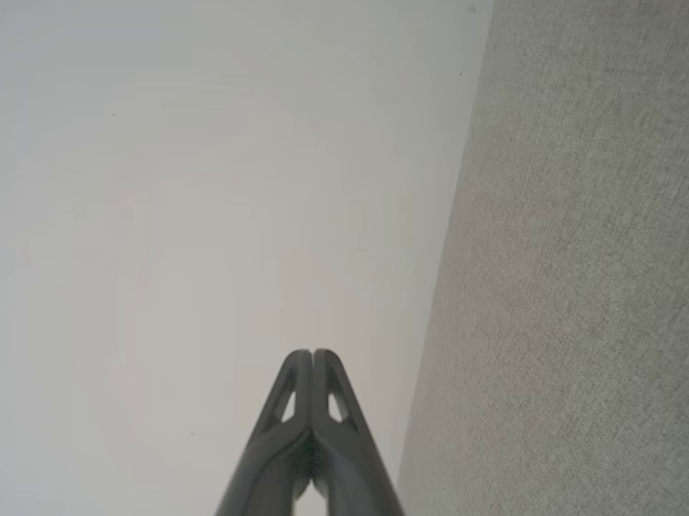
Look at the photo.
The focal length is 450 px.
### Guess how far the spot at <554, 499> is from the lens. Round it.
~22 centimetres

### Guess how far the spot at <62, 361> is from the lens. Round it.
~67 centimetres

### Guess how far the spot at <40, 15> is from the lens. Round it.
~51 centimetres

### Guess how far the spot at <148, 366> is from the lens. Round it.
~69 centimetres

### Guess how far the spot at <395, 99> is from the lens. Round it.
~58 centimetres

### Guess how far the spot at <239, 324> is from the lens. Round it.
~68 centimetres

